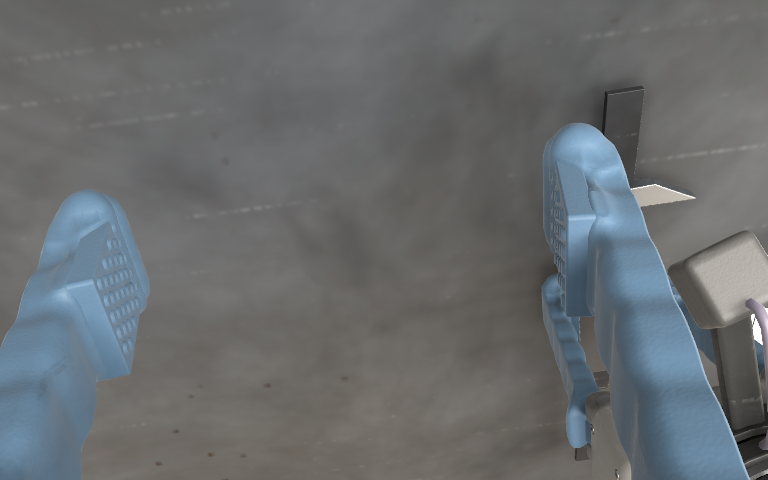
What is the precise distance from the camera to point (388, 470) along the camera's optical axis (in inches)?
21.79

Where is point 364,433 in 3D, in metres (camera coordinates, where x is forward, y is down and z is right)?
(0.521, 0.145, -0.015)

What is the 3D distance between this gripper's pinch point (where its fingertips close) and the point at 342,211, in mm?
216

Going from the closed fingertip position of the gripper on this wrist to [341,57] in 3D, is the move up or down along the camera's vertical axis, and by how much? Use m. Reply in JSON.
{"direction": "up", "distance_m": 0.082}

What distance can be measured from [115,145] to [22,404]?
0.869ft

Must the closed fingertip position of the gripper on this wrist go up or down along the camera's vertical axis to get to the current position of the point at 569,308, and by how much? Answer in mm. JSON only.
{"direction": "down", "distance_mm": 21}

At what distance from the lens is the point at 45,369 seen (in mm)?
121

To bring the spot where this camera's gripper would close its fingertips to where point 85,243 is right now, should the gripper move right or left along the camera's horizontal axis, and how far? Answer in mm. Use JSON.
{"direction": "left", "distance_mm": 54}

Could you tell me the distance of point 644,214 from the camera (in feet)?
1.356

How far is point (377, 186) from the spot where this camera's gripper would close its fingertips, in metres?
0.208

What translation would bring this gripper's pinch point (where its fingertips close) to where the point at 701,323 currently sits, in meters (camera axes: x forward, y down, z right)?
(0.050, 0.033, 0.115)

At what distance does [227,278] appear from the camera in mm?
414

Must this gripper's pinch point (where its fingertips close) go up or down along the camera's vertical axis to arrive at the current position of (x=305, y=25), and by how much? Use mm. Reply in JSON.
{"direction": "up", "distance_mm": 94}

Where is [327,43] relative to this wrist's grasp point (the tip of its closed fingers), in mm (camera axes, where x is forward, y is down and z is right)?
(153, -87, -15)

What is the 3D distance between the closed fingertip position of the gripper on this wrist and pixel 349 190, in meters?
0.208

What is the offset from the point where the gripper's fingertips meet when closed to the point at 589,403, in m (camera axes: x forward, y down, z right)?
(0.119, 0.076, 0.099)

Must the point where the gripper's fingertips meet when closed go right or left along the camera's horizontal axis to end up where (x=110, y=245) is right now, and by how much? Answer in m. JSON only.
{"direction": "left", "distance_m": 0.050}

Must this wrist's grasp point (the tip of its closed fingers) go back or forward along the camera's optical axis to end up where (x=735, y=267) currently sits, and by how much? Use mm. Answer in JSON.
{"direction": "forward", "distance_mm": 37}

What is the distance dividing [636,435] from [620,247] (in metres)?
0.041

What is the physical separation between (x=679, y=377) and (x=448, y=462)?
1.581 feet
